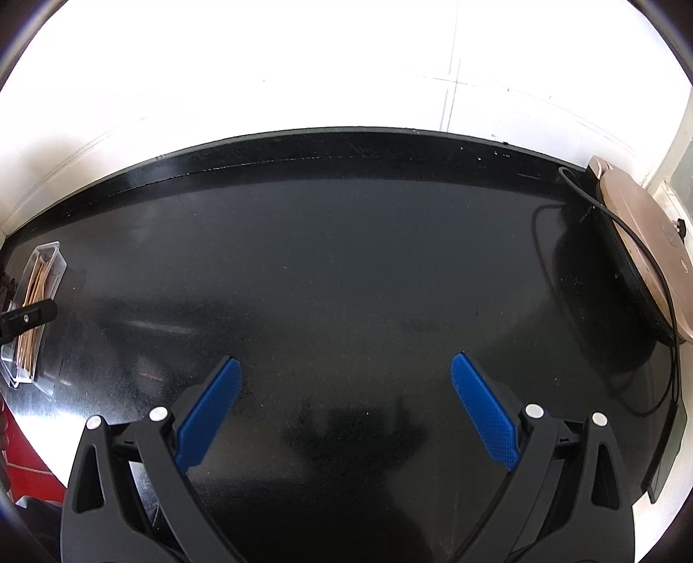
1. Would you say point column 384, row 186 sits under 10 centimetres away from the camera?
no
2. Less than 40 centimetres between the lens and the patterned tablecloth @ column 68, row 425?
not in this picture
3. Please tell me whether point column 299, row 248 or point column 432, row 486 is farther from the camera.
point column 299, row 248
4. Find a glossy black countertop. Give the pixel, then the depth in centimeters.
column 347, row 269, 22.8 centimetres
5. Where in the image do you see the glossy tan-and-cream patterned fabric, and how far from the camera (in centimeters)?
glossy tan-and-cream patterned fabric not found
